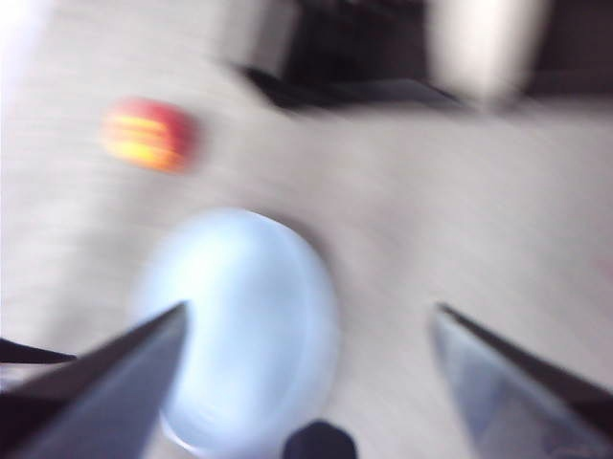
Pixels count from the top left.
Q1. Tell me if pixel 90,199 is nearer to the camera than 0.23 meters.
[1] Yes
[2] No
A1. [2]

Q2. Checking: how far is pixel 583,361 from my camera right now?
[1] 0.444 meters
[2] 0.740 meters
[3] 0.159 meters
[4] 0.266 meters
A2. [4]

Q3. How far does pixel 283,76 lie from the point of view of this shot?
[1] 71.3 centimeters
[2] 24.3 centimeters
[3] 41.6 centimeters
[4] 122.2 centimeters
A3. [3]

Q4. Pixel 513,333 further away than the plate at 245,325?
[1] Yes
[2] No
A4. [2]

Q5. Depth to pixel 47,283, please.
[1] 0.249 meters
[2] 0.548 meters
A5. [2]

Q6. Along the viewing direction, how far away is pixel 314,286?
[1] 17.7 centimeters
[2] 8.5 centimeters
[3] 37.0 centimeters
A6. [3]

